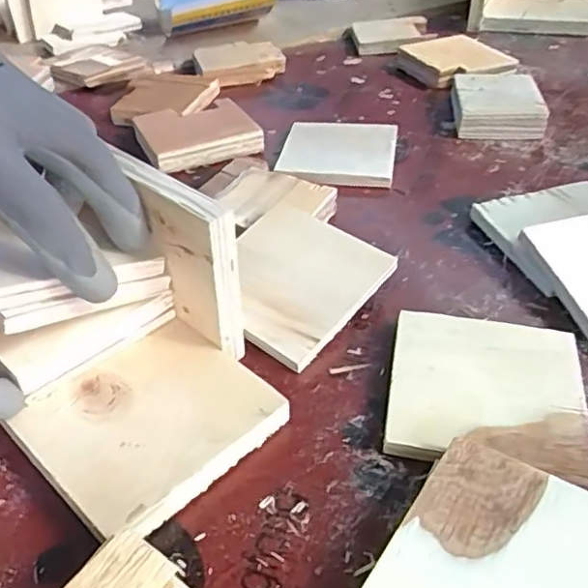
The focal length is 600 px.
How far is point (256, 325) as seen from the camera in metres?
0.333

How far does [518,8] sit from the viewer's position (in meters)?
0.797

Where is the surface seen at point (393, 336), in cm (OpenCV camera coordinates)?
(5.5, 2.4, 33.8)

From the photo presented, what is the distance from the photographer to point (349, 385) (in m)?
0.315

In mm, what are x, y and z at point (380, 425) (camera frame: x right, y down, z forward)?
(42, 64, 293)

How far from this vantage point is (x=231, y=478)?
0.270 m

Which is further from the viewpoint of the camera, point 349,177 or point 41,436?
point 349,177

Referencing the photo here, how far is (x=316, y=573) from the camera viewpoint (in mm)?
240

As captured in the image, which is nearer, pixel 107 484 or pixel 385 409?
pixel 107 484

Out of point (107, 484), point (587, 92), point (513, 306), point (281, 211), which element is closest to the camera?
point (107, 484)

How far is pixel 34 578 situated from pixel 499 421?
0.216 m

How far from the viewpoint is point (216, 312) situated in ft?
0.990

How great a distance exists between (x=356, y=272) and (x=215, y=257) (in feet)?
0.328

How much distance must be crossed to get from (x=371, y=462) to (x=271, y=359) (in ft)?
0.267

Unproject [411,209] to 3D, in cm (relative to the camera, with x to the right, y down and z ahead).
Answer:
(8.4, -6.0, 44.3)

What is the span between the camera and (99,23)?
2.433 ft

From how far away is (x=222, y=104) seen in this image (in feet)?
1.787

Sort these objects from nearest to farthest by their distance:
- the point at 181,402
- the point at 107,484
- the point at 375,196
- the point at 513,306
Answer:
the point at 107,484, the point at 181,402, the point at 513,306, the point at 375,196

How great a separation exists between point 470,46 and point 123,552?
581mm

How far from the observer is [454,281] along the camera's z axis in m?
0.374

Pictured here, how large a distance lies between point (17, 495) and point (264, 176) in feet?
0.886

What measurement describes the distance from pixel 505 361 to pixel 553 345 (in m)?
0.029

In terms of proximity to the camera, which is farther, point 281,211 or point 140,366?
point 281,211
